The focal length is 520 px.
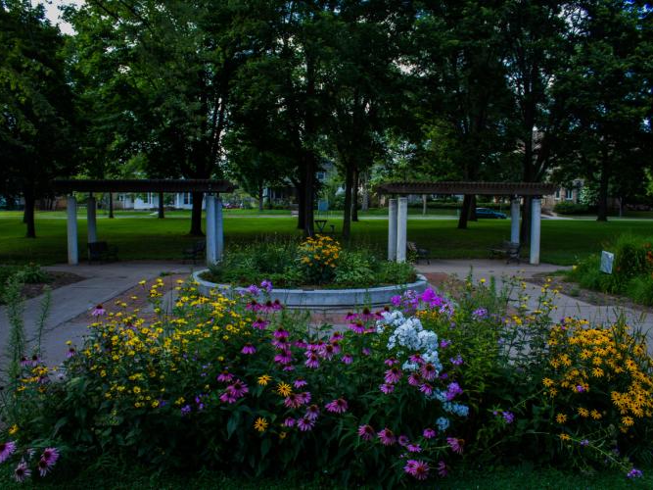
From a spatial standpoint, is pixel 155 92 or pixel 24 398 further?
pixel 155 92

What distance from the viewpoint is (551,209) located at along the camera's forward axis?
65669mm

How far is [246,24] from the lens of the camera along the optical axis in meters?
20.6

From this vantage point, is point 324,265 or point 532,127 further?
point 532,127

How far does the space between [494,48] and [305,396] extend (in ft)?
69.9

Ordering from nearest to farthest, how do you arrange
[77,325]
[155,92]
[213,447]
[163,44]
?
[213,447]
[77,325]
[163,44]
[155,92]

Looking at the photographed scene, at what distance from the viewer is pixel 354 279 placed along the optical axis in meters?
10.1

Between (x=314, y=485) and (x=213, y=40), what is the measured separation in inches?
879

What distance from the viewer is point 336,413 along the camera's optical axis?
11.3 feet

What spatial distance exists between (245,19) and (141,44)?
34.0ft

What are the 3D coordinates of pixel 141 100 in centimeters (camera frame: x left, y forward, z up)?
(804, 2259, 627)

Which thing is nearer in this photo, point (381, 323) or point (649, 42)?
point (381, 323)

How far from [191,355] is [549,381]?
2496 millimetres

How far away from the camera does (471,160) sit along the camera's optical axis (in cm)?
2270

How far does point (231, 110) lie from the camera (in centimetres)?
2578

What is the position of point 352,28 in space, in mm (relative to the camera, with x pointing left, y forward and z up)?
(-1053, 20670, 8588)

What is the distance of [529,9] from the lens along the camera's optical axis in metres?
20.2

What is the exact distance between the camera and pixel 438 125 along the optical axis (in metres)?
27.5

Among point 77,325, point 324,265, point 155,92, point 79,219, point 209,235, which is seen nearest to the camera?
point 77,325

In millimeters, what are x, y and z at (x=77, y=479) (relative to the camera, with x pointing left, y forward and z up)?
(1626, 3401, -1533)

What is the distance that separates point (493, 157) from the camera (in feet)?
81.0

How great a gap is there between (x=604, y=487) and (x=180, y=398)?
9.30 ft

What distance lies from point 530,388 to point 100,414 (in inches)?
117
